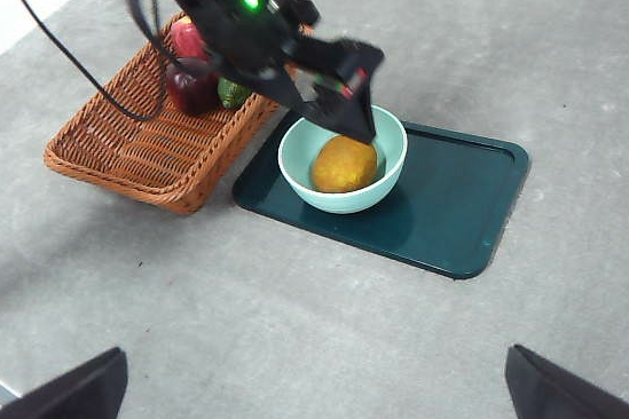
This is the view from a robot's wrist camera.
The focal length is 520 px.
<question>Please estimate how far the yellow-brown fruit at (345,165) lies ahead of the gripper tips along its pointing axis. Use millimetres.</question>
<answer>356</answer>
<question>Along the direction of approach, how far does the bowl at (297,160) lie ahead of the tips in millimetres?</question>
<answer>381</answer>
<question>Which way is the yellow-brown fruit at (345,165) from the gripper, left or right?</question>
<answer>right</answer>
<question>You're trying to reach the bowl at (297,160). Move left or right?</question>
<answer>left</answer>
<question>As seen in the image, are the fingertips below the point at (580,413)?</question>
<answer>no</answer>
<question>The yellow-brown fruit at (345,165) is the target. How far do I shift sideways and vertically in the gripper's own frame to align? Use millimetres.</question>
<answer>right by 26; down by 35</answer>
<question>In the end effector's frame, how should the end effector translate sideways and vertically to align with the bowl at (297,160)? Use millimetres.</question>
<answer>left by 18; down by 36</answer>
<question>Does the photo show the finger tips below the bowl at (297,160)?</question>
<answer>yes</answer>
